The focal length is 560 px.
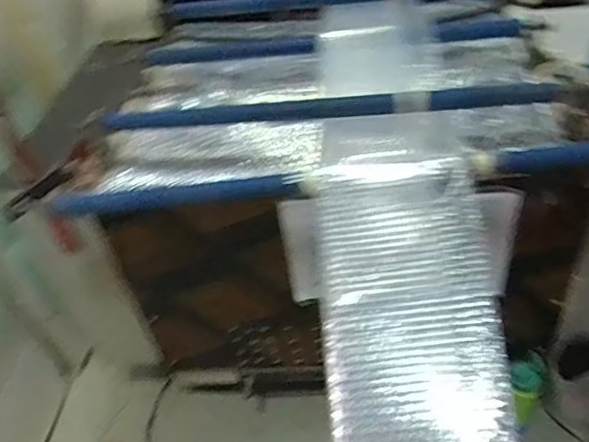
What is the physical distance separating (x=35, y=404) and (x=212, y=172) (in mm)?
844

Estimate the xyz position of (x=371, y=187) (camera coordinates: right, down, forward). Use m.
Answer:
(0.117, -0.050, 0.830)

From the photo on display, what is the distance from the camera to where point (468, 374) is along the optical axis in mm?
679

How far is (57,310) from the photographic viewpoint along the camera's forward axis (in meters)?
1.46

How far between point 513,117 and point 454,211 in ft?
1.10

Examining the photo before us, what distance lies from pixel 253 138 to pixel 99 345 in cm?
77.6

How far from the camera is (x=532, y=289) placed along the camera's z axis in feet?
3.88

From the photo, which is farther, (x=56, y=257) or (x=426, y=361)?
(x=56, y=257)

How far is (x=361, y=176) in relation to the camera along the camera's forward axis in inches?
34.38

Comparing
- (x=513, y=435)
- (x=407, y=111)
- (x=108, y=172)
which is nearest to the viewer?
(x=513, y=435)

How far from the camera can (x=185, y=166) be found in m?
1.07

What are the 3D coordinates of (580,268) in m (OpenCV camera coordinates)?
(0.604, 0.100, 1.155)

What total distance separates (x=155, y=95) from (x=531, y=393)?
109.0 cm

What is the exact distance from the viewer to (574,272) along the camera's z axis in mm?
1157

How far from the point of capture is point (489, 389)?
26.06 inches

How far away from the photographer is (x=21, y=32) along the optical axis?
1515mm

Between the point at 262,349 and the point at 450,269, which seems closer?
the point at 450,269

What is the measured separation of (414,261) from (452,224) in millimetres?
75

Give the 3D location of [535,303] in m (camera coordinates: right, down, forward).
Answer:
(0.530, 0.182, 1.207)

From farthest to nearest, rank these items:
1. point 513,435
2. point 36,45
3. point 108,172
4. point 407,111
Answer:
point 36,45 → point 108,172 → point 407,111 → point 513,435

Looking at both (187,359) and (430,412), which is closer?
(430,412)

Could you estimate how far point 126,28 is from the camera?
157.8 centimetres

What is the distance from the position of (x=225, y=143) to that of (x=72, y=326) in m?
0.72
